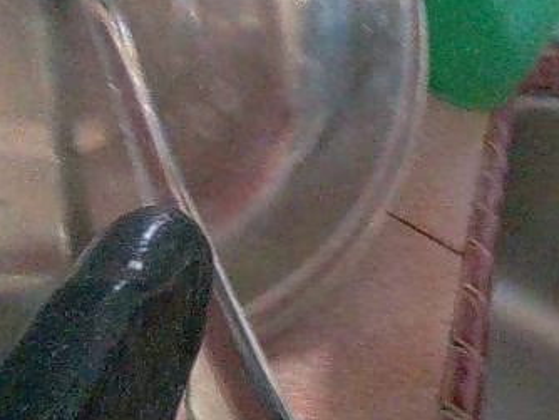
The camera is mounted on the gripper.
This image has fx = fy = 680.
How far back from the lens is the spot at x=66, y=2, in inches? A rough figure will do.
6 in
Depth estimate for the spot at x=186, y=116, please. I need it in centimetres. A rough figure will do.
16 cm
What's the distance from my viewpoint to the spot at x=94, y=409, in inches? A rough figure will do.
3 in
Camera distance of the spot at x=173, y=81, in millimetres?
157 mm
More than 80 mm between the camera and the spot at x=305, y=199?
Yes
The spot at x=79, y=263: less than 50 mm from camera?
No
